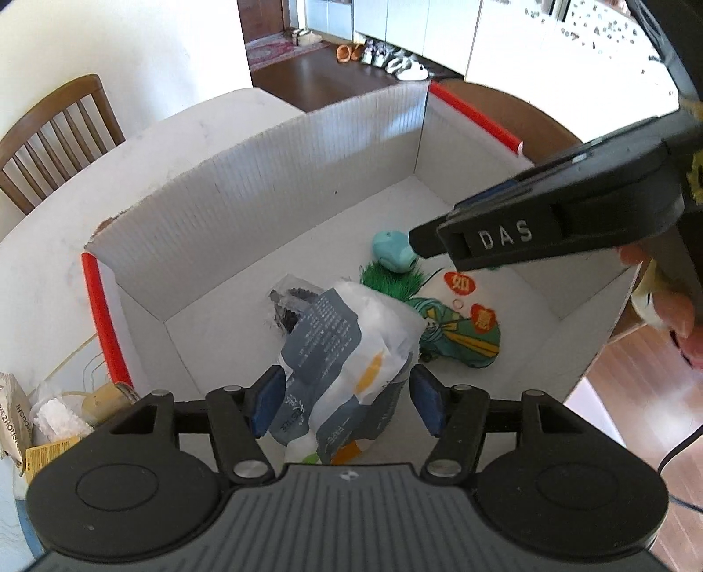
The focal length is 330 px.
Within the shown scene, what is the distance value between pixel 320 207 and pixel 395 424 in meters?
0.180

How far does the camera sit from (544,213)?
0.071m

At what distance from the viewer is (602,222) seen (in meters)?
0.060

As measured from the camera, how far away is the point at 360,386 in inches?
5.76

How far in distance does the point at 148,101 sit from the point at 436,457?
125.4 cm

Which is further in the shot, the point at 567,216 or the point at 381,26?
the point at 381,26

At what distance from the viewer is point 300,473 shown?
57 millimetres

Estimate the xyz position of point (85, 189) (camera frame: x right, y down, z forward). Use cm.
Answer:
(-35.7, -14.2, 32.7)

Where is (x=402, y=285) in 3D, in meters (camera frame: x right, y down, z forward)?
(0.043, -0.006, 0.253)

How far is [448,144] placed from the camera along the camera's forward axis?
247 millimetres

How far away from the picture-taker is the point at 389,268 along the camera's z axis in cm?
25.5

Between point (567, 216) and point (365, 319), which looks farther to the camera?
point (365, 319)

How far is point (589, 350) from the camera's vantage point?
0.129 meters

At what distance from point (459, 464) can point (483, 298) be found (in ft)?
0.551

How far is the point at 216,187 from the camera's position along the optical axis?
0.191 metres

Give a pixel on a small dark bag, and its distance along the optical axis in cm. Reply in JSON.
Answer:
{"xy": [292, 303], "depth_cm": 21.1}

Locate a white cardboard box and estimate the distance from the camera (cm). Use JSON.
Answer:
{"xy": [263, 198], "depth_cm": 22.5}

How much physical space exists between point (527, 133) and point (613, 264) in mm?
308

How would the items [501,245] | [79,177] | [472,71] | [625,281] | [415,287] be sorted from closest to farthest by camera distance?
[501,245], [625,281], [415,287], [79,177], [472,71]
